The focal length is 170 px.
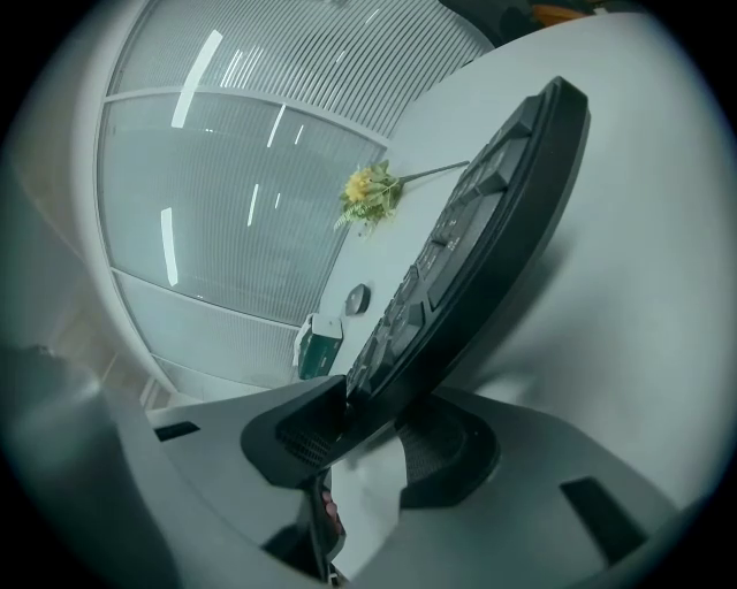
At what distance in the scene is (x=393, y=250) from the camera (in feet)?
0.892

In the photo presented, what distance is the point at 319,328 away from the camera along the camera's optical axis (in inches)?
14.49

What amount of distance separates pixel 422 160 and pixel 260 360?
1.490 m

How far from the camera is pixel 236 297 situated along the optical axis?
808 mm

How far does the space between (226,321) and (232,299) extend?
0.204m

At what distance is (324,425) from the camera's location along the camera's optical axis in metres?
0.080

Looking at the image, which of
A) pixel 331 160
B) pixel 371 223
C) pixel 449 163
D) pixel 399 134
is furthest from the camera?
pixel 331 160

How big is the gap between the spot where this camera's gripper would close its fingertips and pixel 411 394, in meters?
0.041

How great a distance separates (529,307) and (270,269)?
0.888 m

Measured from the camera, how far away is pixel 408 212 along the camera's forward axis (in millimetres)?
257

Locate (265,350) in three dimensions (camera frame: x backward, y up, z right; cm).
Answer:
(-109.0, -40.5, -73.4)

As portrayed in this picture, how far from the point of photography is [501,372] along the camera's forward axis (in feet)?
0.308

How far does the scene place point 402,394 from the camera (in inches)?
3.05

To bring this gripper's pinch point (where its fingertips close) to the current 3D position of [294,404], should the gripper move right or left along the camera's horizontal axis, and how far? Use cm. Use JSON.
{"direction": "left", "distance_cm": 2.6}

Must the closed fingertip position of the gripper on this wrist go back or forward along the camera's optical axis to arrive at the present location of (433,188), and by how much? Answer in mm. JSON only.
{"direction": "forward", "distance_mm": 100}

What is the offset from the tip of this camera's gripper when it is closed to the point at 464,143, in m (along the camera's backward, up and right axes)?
(-0.055, 0.241, 0.126)

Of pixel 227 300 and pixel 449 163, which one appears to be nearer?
pixel 449 163

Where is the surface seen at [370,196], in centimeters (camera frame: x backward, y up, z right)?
(-29.9, 18.1, 0.1)

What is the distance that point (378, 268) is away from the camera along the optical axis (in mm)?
308

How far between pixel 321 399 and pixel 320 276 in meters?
0.783

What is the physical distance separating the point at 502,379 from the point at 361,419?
9.4 cm

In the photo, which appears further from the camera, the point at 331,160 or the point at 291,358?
the point at 291,358

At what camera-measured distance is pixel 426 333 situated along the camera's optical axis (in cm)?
6.6

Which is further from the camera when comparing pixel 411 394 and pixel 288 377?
pixel 288 377

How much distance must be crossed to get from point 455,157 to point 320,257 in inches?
26.42

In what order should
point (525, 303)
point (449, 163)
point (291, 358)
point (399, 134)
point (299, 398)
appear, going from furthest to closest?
1. point (291, 358)
2. point (399, 134)
3. point (449, 163)
4. point (525, 303)
5. point (299, 398)

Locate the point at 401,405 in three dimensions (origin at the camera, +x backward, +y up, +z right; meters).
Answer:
(-0.081, -0.059, 0.017)
